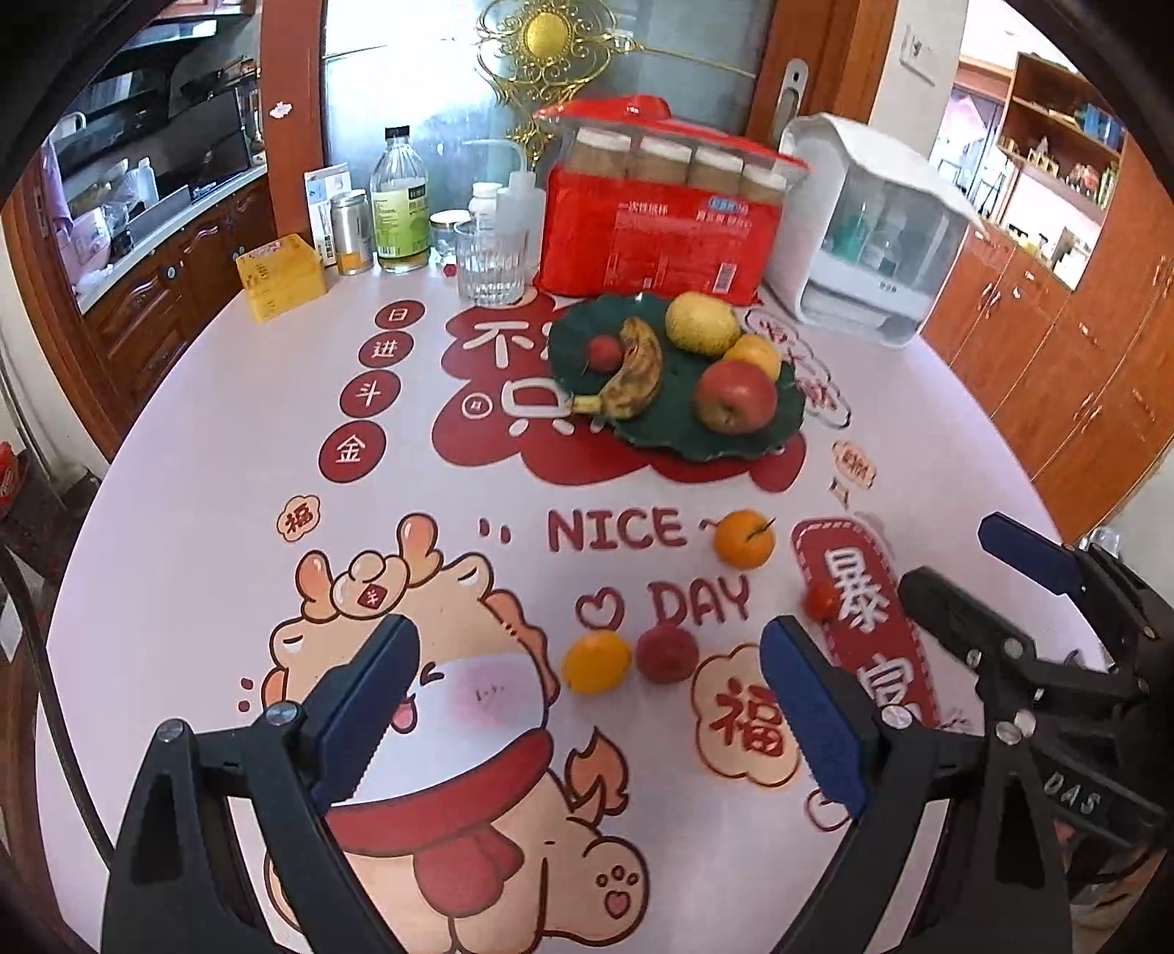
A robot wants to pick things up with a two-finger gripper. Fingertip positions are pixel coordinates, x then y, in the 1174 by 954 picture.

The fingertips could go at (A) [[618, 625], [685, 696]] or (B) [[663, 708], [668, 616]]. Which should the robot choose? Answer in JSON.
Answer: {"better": "B", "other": "blocked"}

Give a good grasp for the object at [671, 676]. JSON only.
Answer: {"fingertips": [[641, 611], [685, 710]]}

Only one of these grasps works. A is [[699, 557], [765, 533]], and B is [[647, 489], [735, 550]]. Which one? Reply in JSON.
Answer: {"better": "A", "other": "finger_hits_object"}

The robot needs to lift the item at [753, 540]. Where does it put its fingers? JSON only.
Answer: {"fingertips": [[736, 508], [737, 591]]}

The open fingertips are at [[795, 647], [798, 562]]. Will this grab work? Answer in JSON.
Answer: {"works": false, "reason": "slips"}

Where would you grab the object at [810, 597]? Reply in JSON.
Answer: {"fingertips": [[812, 651], [817, 569]]}

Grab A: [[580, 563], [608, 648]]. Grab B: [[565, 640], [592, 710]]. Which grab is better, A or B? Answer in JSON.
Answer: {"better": "B", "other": "finger_hits_object"}

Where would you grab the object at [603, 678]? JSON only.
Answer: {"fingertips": [[588, 605], [607, 736]]}

